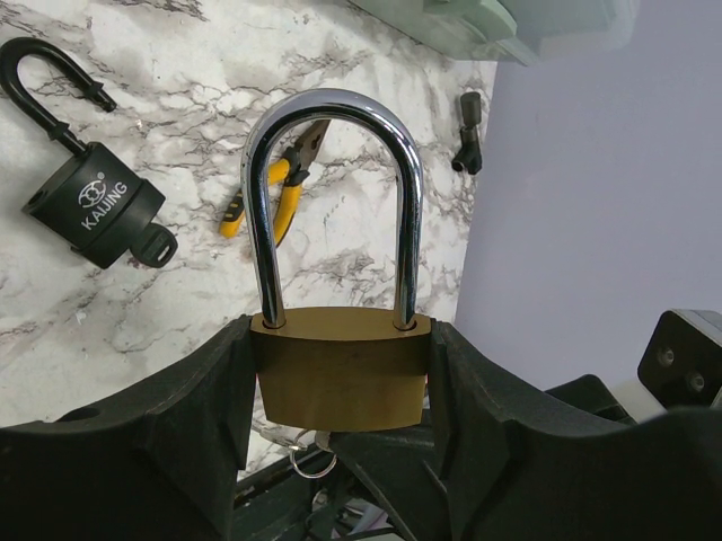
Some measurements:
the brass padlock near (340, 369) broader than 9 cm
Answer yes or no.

no

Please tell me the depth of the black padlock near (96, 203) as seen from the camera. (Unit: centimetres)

Somewhere near 23.8 cm.

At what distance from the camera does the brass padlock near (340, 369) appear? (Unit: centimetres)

About 13.0 cm.

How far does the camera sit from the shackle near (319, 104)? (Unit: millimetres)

Depth: 99 mm.

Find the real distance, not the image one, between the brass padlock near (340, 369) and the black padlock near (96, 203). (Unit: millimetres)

approx 188 mm

